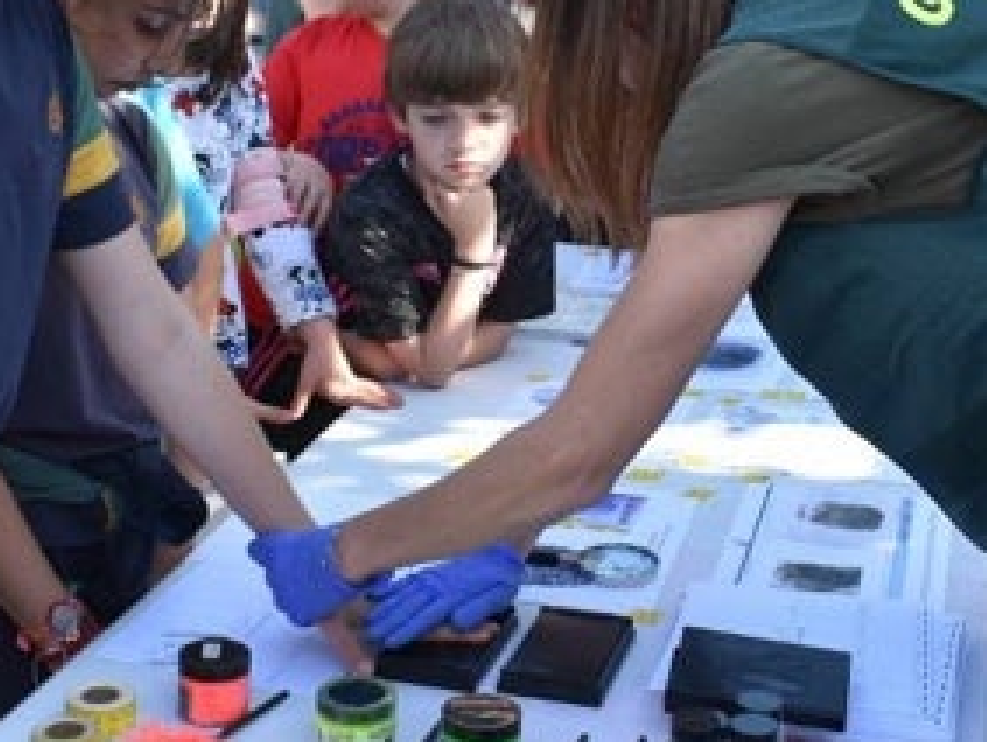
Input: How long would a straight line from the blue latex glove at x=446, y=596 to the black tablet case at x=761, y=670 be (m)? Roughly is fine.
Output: About 0.36 m.
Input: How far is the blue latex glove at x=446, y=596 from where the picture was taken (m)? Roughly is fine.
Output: About 3.02 m.
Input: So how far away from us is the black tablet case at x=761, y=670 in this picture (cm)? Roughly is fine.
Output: About 294 cm.
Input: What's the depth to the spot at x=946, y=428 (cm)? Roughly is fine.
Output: About 273 cm.
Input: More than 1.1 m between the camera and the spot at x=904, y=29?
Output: Yes.
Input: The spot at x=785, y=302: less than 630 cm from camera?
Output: Yes.
